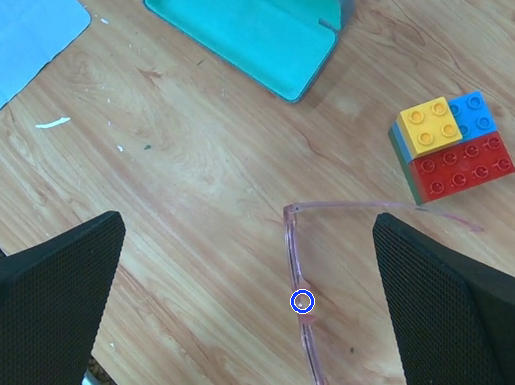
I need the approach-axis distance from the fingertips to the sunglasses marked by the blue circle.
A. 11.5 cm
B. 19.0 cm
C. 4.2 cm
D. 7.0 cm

C

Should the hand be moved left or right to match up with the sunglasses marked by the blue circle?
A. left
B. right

B

